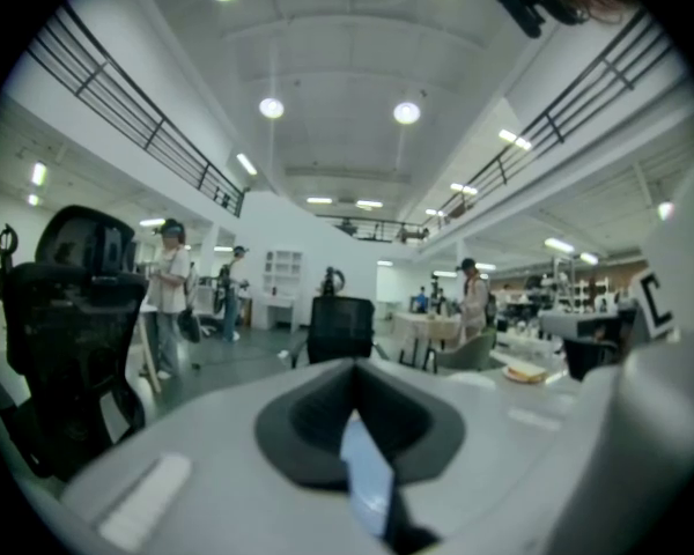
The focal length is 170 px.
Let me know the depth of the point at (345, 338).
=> approximately 122.1 centimeters
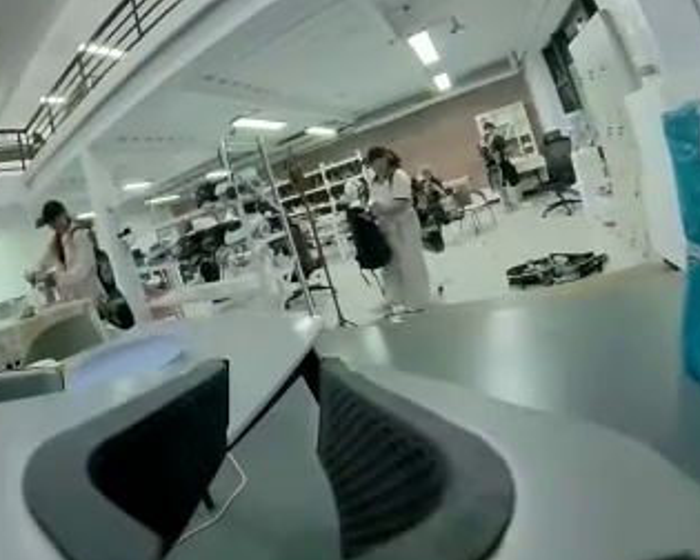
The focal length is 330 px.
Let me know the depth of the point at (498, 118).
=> approximately 518.0 centimeters
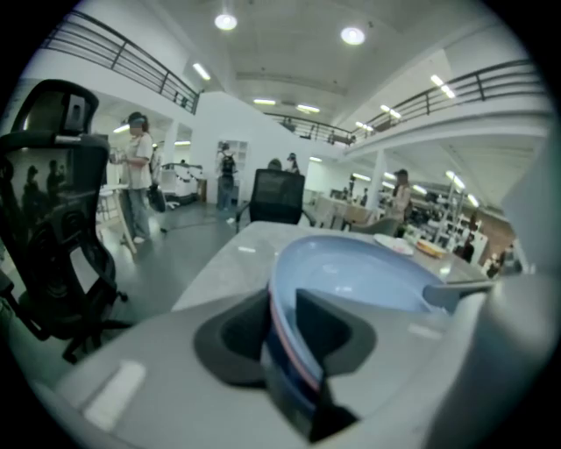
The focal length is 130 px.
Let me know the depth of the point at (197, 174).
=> approximately 326.9 centimeters
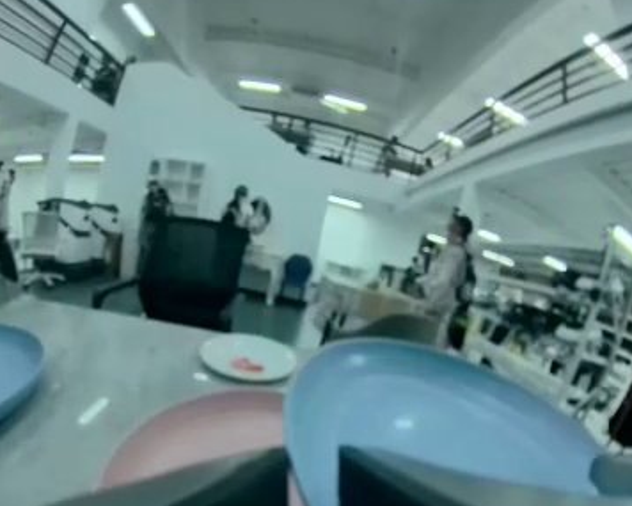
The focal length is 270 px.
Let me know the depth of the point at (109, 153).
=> approximately 370.5 centimeters
